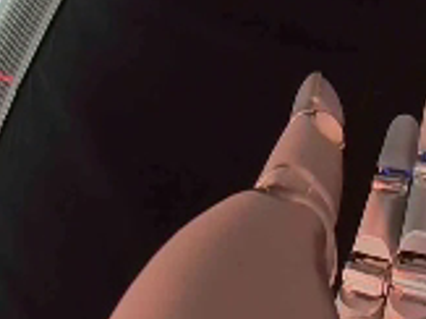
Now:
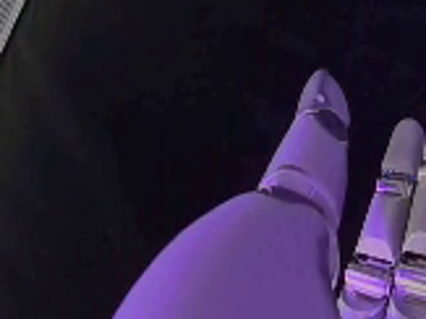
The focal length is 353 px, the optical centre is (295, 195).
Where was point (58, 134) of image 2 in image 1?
[75, 164]
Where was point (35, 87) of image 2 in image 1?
[53, 116]
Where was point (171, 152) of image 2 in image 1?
[184, 188]
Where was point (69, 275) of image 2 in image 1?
[82, 302]
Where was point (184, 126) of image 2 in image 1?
[197, 164]
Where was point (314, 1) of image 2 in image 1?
[325, 45]
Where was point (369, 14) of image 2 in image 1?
[377, 58]
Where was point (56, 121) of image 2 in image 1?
[73, 151]
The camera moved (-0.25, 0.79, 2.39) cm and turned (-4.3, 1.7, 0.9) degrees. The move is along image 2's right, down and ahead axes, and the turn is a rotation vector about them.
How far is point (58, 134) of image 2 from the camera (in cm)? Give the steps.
In image 1: (75, 164)
Lens distortion: too large to triangulate
Depth by eye ≈ 78.8 cm
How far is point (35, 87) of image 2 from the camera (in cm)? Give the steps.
In image 1: (53, 116)
Lens distortion: too large to triangulate
Depth by eye ≈ 85.9 cm
